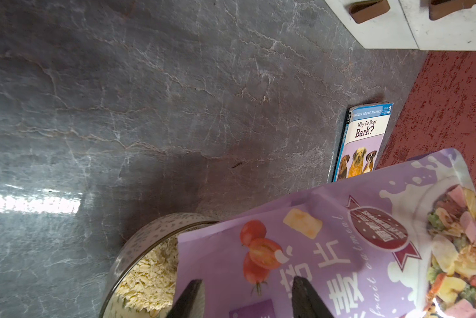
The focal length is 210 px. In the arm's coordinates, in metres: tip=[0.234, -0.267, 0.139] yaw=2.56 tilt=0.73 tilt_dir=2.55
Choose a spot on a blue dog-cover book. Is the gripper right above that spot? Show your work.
Blue dog-cover book: at (363, 140)
Spot straight below the gripper: (146, 176)
Offset right in the picture ≈ 0.412 m
Offset up in the picture ≈ -0.066 m, ignoring height (the point only appears above the landing spot because of the viewpoint)
Picture right, in the arm's axes = (cos(yaw), sin(yaw)) = (cos(2.56), sin(2.56)) = (-0.836, 0.549)
Picture up, in the arm's axes = (-sin(yaw), cos(yaw)) = (-0.549, -0.836)
Move = offset right × picture right + offset up × picture up = 0.412 × (-0.836, 0.549) + (-0.066) × (-0.549, -0.836) = (-0.308, 0.281) m
Target = tip + move = (0.234, -0.267) + (-0.308, 0.281) = (-0.074, 0.014) m
Length of the move = √((-0.308)² + 0.281²) = 0.417 m
Lined up (within 0.02 m)? 0.417 ≥ 0.02, so no
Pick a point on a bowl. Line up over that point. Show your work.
Bowl: at (143, 239)
Spot straight below the gripper: (146, 176)
Offset right in the picture ≈ -0.021 m
Offset up in the picture ≈ -0.019 m
Picture right, in the arm's axes = (cos(yaw), sin(yaw)) = (cos(2.56), sin(2.56)) = (-0.836, 0.549)
Picture up, in the arm's axes = (-sin(yaw), cos(yaw)) = (-0.549, -0.836)
Move = offset right × picture right + offset up × picture up = -0.021 × (-0.836, 0.549) + (-0.019) × (-0.549, -0.836) = (0.028, 0.004) m
Target = tip + move = (0.234, -0.267) + (0.028, 0.004) = (0.262, -0.263) m
Length of the move = √(0.028² + 0.004²) = 0.028 m
Already lined up (within 0.02 m)? 0.028 ≥ 0.02, so no
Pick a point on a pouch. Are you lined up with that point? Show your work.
Pouch: at (342, 259)
Spot straight below the gripper: (146, 176)
Offset right in the picture ≈ 0.060 m
Offset up in the picture ≈ -0.015 m
Picture right, in the arm's axes = (cos(yaw), sin(yaw)) = (cos(2.56), sin(2.56)) = (-0.836, 0.549)
Picture up, in the arm's axes = (-sin(yaw), cos(yaw)) = (-0.549, -0.836)
Move = offset right × picture right + offset up × picture up = 0.060 × (-0.836, 0.549) + (-0.015) × (-0.549, -0.836) = (-0.042, 0.045) m
Target = tip + move = (0.234, -0.267) + (-0.042, 0.045) = (0.192, -0.222) m
Length of the move = √((-0.042)² + 0.045²) = 0.062 m
Lined up (within 0.02 m)? 0.062 ≥ 0.02, so no
